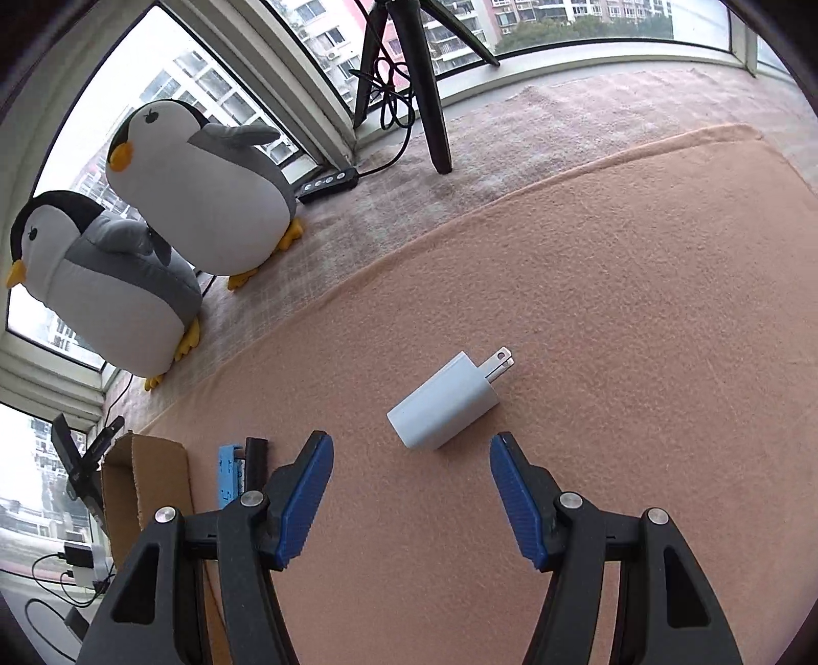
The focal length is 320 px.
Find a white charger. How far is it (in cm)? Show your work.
Pixel: (442, 404)
Edges: (400, 438), (510, 353)
Apparent span = √((510 - 400)² + (438 - 353)²) = 139 px
Actual span ≈ 6.3 cm
Depth = focal length × actual span / apparent span = 320 × 6.3 / 139 = 14.5 cm
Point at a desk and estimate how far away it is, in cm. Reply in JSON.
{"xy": [639, 317], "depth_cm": 14.0}
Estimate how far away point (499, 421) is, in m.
0.156
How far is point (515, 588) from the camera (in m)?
0.123
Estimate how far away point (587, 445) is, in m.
0.134
